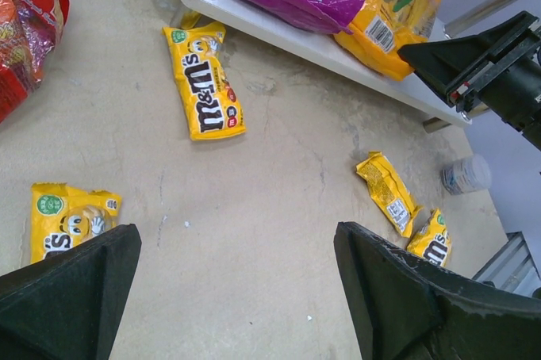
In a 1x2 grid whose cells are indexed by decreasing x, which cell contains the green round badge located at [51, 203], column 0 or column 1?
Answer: column 1
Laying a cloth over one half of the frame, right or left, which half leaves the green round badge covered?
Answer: left
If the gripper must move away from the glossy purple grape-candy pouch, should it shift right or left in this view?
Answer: left
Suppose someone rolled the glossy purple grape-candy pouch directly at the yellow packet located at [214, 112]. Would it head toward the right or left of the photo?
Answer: left
